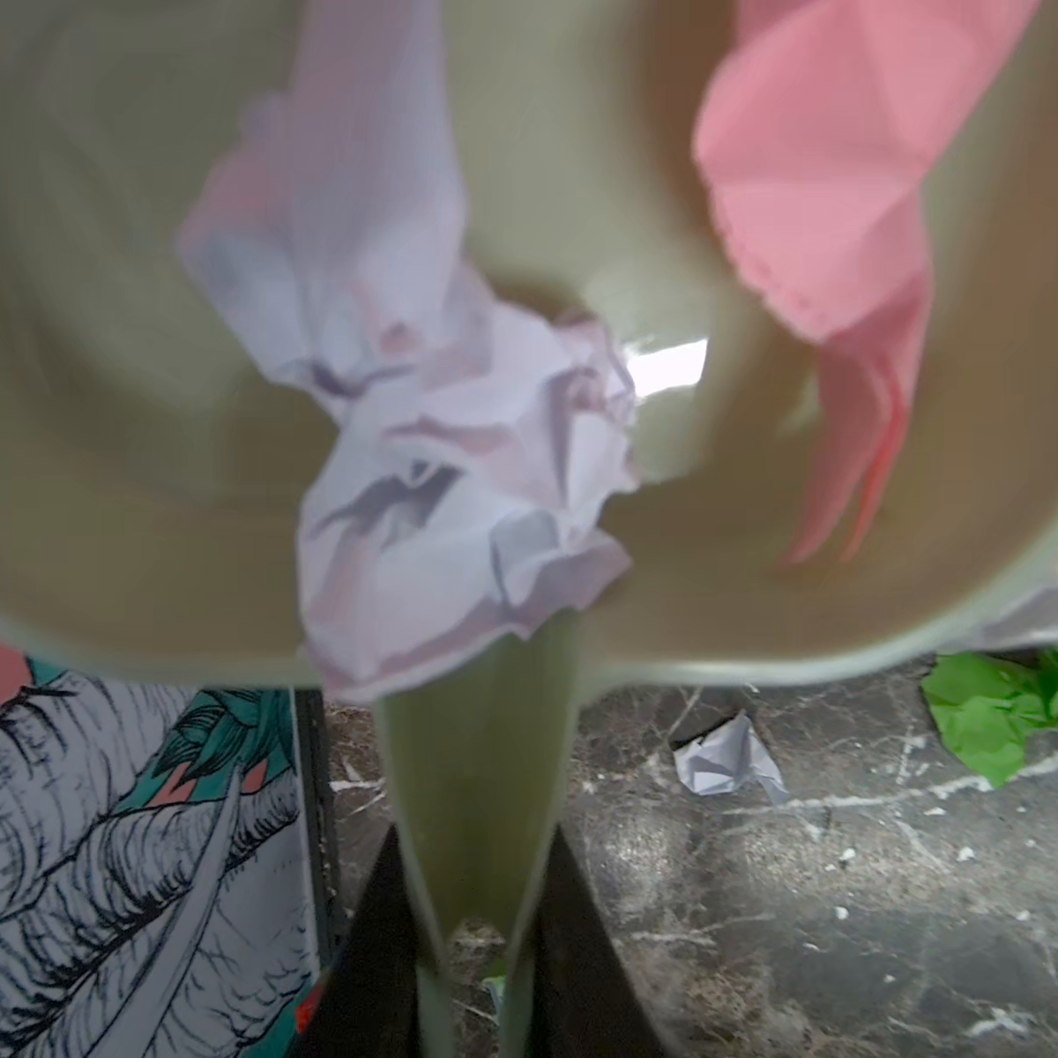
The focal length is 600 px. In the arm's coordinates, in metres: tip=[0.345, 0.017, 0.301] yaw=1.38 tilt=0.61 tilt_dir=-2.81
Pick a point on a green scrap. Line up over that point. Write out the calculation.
Green scrap: pixel (994, 699)
Spot straight below the gripper: (623, 624)
Error right in the image ≈ 0.185 m
Error up in the image ≈ -0.028 m
Image right, in the arm's axes = (cos(yaw), sin(yaw)) = (cos(1.38), sin(1.38)) = (0.190, 0.982)
Image up, in the arm's axes = (-sin(yaw), cos(yaw)) = (-0.982, 0.190)
Move = error right · image right + error up · image up = 0.185 · (0.190, 0.982) + (-0.028) · (-0.982, 0.190) = (0.063, 0.176) m
Goal = tip + move = (0.345, 0.017) + (0.063, 0.176) = (0.408, 0.193) m
Distance to move = √(0.063² + 0.176²) = 0.187 m
Lined up before moving (within 0.02 m)? 0.187 ≥ 0.02, so no
